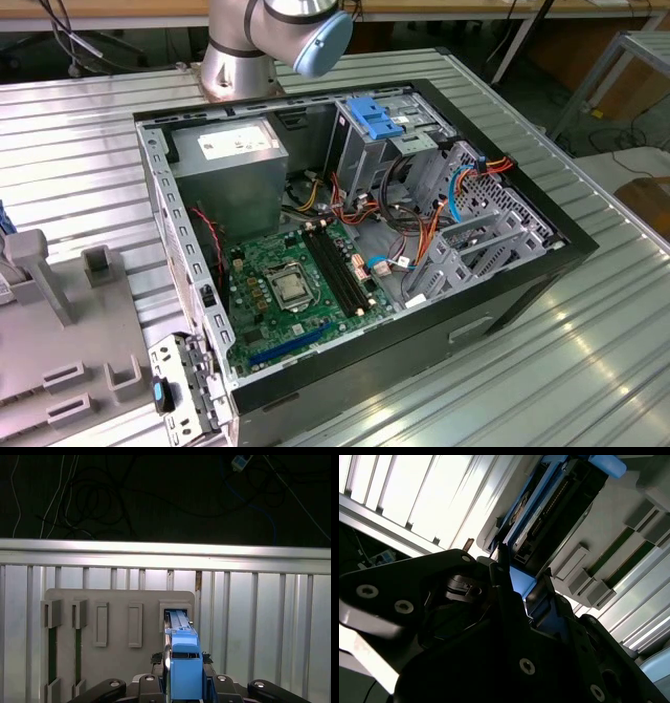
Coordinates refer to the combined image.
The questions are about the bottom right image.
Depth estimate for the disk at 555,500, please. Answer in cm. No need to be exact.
I'd estimate 12 cm.
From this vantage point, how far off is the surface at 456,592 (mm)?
Depth: 105 mm.
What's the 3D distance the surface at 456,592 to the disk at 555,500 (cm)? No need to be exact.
Best guess: 8 cm.
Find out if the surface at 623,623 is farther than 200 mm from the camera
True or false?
true
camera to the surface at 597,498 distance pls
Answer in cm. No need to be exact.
25 cm from the camera.
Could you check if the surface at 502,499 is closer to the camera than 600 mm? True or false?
true
